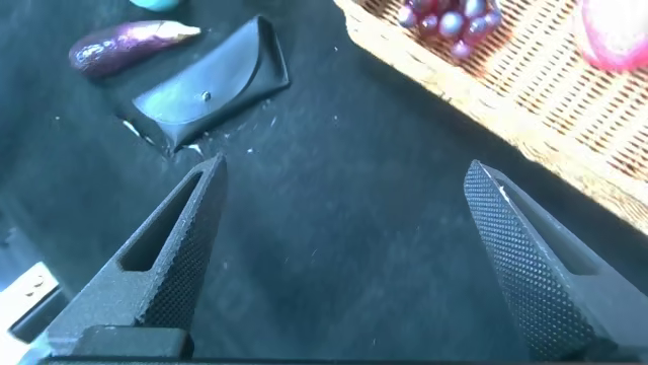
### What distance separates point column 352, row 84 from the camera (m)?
0.327 m.

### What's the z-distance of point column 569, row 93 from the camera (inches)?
10.4 in.

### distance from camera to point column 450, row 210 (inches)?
11.5 in.

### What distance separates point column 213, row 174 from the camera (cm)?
10.9 cm.

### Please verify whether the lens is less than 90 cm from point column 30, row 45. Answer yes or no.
Yes.

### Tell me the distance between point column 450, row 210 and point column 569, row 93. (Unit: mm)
133 mm.

